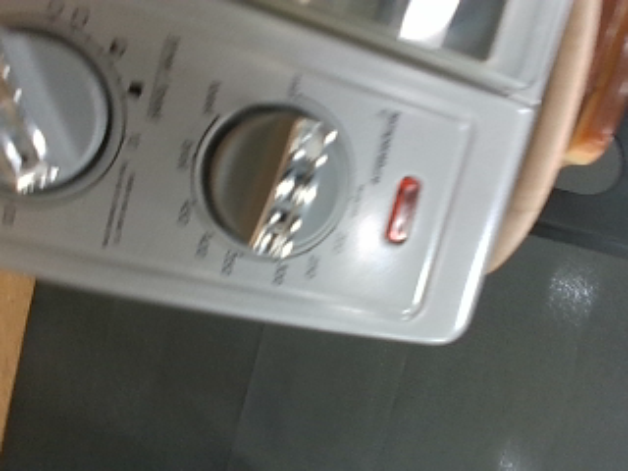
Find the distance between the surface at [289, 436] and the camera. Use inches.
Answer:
20.6 in.
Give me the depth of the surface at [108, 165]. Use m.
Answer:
0.150 m.
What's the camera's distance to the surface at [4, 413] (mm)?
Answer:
507 mm.
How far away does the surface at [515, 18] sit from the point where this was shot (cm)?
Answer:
17.9 cm.
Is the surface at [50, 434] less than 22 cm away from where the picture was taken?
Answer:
No.
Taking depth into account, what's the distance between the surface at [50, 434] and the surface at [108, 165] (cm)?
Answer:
45.1 cm.
